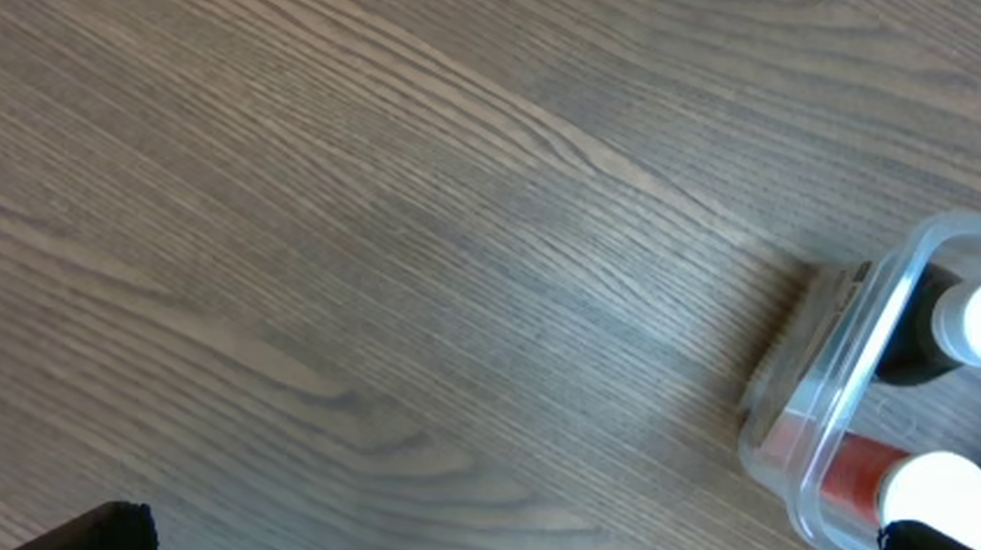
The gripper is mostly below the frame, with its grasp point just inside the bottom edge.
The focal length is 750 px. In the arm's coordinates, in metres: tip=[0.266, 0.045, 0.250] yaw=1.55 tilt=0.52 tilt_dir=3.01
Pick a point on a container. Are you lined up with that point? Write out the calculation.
Container: pixel (815, 405)
Where the gripper would land: (474, 386)
Error right in the picture ≈ 0.123 m
Error up in the picture ≈ 0.001 m
Picture right, in the arm's axes = (cos(yaw), sin(yaw)) = (cos(1.55), sin(1.55)) = (0.021, 1.000)
Picture up, in the arm's axes = (-sin(yaw), cos(yaw)) = (-1.000, 0.021)
Move = error right × picture right + error up × picture up = 0.123 × (0.021, 1.000) + 0.001 × (-1.000, 0.021) = (0.002, 0.123) m
Target = tip + move = (0.266, 0.045) + (0.002, 0.123) = (0.268, 0.168) m
Distance to move = √(0.002² + 0.123²) = 0.123 m
Lined up (within 0.02 m)? 0.123 ≥ 0.02, so no
